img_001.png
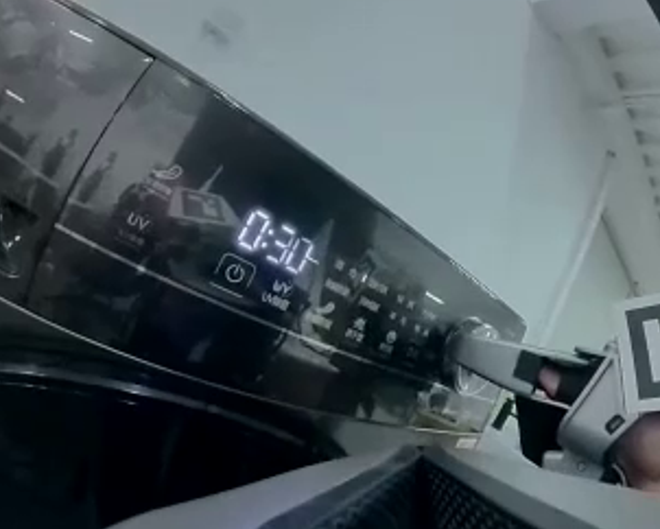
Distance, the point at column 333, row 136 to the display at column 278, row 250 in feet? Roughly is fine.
3 feet or so.

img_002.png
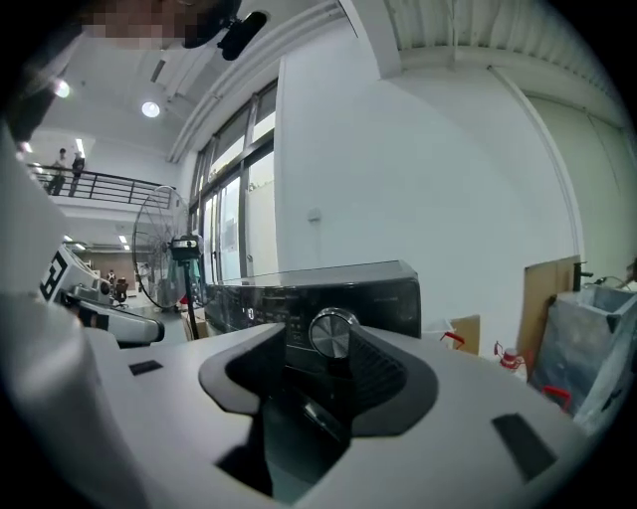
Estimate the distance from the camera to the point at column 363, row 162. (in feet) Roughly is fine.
I'd say 3 feet.

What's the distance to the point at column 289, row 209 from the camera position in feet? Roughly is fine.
Maybe 4 feet.

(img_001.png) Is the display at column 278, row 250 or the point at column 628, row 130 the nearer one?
Should be the display at column 278, row 250.

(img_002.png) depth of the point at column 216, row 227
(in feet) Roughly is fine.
The camera is 8 feet from the point at column 216, row 227.

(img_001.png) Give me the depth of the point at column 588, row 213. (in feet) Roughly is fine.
Somewhere near 6 feet.

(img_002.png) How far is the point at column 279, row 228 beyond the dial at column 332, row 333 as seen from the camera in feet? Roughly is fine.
About 4 feet further away.

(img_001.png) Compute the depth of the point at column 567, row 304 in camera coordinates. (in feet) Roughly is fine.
Its depth is about 7 feet.

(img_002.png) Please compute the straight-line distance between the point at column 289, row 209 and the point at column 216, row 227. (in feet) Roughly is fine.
Just about 7 feet.

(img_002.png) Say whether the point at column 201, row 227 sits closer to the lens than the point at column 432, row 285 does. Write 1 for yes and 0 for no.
0

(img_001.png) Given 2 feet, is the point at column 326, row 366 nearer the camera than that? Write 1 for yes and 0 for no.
1

